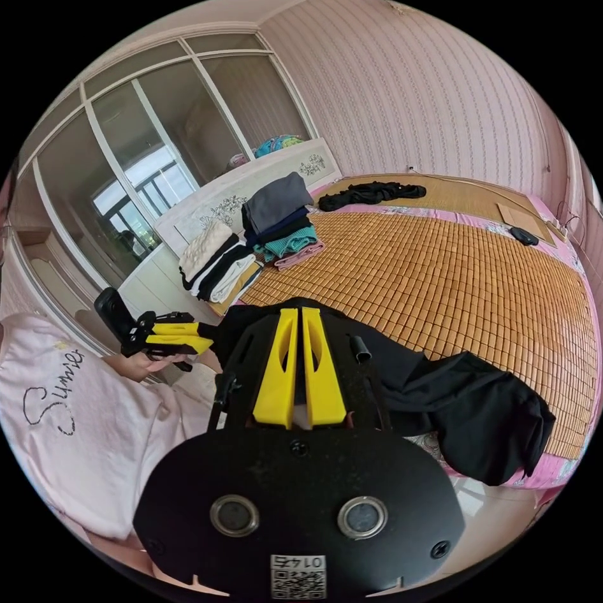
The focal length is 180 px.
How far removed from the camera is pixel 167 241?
0.856 meters

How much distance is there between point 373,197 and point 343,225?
0.331 metres

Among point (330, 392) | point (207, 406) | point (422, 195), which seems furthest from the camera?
point (422, 195)

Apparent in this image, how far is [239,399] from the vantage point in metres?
0.061

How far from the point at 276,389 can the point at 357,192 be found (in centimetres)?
125.0

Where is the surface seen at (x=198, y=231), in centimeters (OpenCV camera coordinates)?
(-63.8, -44.0, 96.6)

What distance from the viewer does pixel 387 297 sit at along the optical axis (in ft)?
1.590

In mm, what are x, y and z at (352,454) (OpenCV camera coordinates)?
(15, 45, 40)

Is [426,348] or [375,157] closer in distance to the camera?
[426,348]

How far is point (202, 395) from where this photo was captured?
1.171 feet

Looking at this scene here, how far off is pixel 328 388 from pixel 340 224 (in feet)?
3.142

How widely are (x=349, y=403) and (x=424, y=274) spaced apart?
0.579 meters

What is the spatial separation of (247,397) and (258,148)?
2.003 m

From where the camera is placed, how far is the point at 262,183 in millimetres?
1156

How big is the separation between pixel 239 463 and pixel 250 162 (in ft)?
4.928

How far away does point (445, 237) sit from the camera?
1.823 feet

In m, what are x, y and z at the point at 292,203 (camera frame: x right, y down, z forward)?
(-0.033, -0.391, 0.661)

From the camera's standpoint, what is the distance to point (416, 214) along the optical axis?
2.401 feet

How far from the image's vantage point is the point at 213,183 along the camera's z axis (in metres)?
0.940

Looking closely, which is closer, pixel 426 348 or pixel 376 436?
pixel 376 436

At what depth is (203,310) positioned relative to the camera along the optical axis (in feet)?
3.893

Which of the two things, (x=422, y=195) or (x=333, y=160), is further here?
(x=333, y=160)

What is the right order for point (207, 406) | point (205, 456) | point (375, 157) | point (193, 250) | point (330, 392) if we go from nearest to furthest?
point (205, 456)
point (330, 392)
point (207, 406)
point (193, 250)
point (375, 157)
